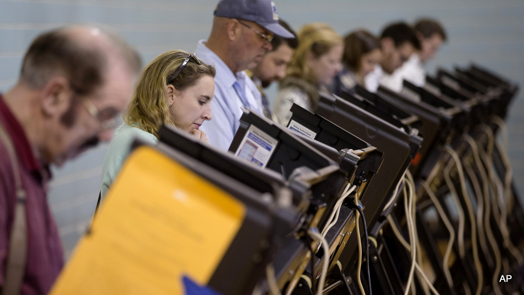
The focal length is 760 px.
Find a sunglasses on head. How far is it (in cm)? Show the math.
Location: (181, 68)
Opposite edges: (167, 82), (195, 56)
Apparent size = √((195 - 167)² + (82 - 56)²) = 38 px
Real size ≈ 11.6 cm
Distance = focal length × real size / apparent size = 760 × 11.6 / 38 = 232.0 cm
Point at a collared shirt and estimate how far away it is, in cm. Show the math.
Location: (227, 100)
Opposite edges: (204, 40), (228, 149)
Apparent size = √((228 - 204)² + (149 - 40)²) = 112 px
Real size ≈ 40.7 cm
Distance = focal length × real size / apparent size = 760 × 40.7 / 112 = 276.2 cm
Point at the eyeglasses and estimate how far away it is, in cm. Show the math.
Location: (99, 114)
Opposite edges: (82, 100), (114, 126)
Apparent size = √((114 - 82)² + (126 - 100)²) = 41 px
Real size ≈ 9.3 cm
Distance = focal length × real size / apparent size = 760 × 9.3 / 41 = 172.4 cm
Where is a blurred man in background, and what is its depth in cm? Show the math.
Location: (273, 65)
Opposite edges: (263, 114), (289, 26)
Apparent size = √((289 - 263)² + (114 - 26)²) = 92 px
Real size ≈ 38.9 cm
Distance = focal length × real size / apparent size = 760 × 38.9 / 92 = 321.3 cm
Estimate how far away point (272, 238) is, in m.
1.578
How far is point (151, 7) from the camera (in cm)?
418.2
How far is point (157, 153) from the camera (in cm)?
161.2
